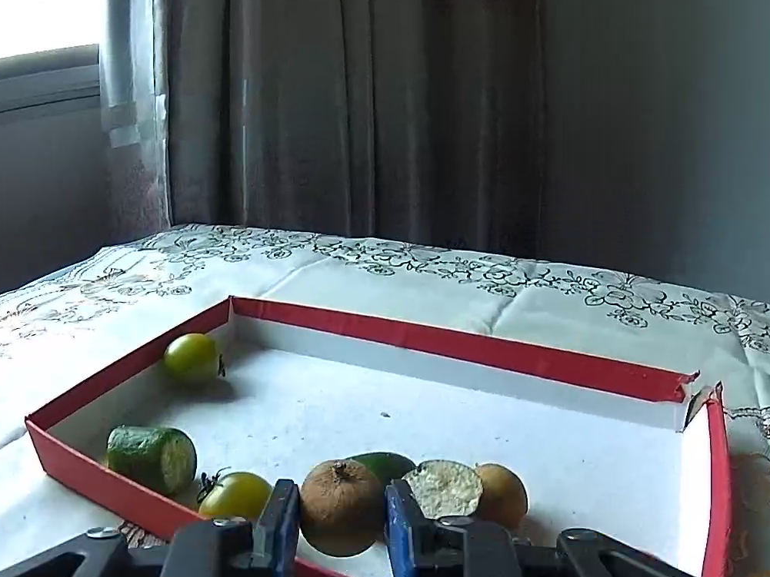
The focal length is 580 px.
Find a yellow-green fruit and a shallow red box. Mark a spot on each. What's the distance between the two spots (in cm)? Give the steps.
Yellow-green fruit: pixel (191, 356), depth ~ 33.6 cm
Shallow red box: pixel (470, 345), depth ~ 33.4 cm
Difference across the image ~ 16.5 cm
Depth difference = 33.6 - 33.4 = 0.2 cm
Straight-line distance = sqrt(difference across the image**2 + depth difference**2) = sqrt(16.5**2 + 0.2**2) = 16.5 cm
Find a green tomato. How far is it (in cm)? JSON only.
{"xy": [235, 495], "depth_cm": 21.7}
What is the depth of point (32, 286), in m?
0.570
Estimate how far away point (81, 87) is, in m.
0.796
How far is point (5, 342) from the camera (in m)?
0.432
